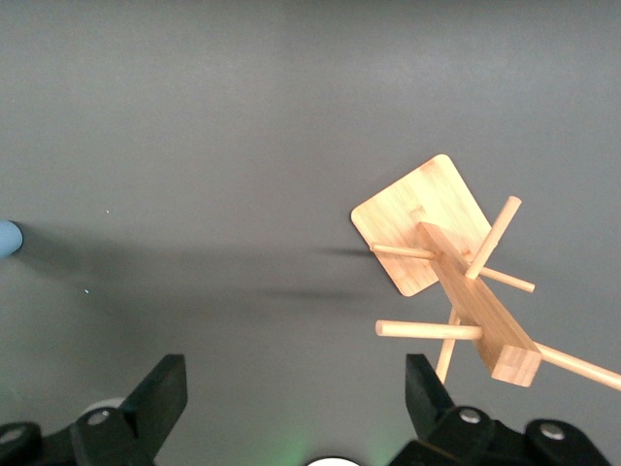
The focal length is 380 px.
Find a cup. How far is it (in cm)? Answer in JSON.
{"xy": [8, 238], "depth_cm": 59.4}
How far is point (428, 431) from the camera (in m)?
0.119
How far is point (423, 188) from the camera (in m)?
0.528
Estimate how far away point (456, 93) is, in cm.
50.7
